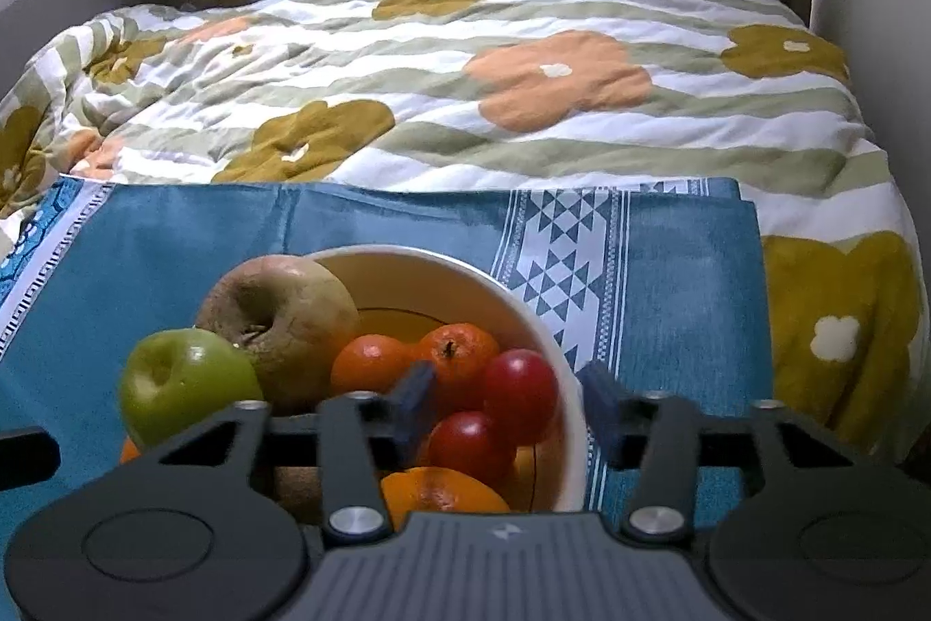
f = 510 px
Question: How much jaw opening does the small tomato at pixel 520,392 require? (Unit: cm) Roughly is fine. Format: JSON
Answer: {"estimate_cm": 3}

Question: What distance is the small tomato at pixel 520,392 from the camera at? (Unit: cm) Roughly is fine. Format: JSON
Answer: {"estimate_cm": 18}

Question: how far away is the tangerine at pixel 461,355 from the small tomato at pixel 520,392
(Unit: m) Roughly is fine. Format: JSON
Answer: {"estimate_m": 0.03}

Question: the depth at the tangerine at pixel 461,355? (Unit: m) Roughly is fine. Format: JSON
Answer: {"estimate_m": 0.20}

